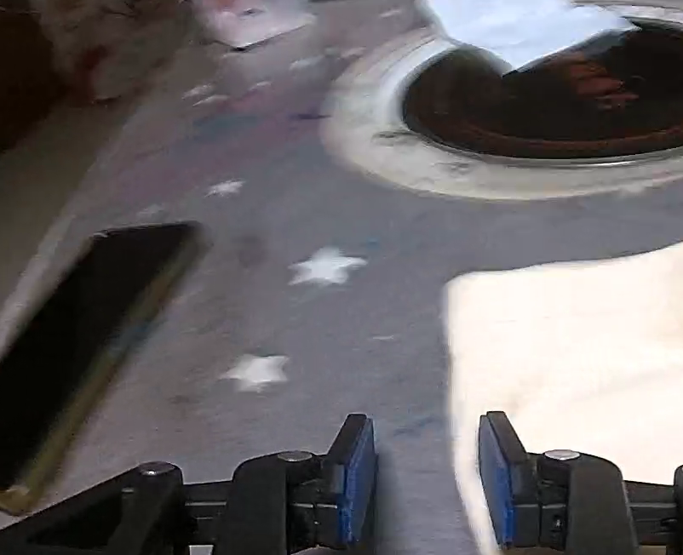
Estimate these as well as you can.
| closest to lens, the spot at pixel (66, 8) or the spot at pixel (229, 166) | spot at pixel (229, 166) |
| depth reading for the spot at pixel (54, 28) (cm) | 353.6 |
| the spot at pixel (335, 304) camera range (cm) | 24.3 |
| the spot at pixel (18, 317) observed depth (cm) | 30.7 |
